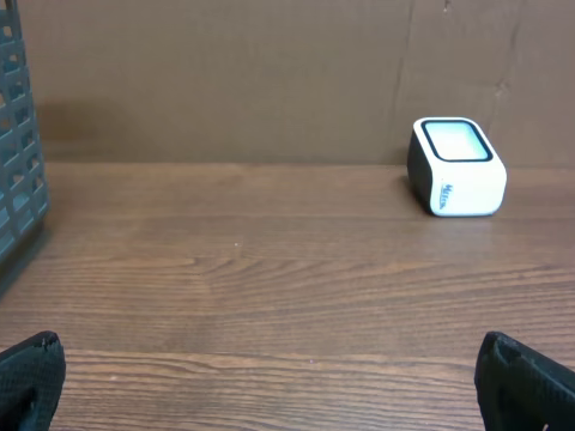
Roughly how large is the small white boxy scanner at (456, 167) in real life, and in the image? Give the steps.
Physical span ≈ 11.4 cm
Endpoints: (407, 167), (503, 167)
Apparent span = 503 - 407 = 96 px
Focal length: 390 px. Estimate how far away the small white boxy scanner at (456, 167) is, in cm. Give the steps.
Distance = focal length × physical span / apparent span = 390 × 11.4 / 96 = 46.3 cm
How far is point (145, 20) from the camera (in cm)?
54.0
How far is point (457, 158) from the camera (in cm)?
46.6
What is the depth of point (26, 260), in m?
0.400
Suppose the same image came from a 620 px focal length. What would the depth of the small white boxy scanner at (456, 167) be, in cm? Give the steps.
Distance = focal length × physical span / apparent span = 620 × 11.4 / 96 = 73.6 cm
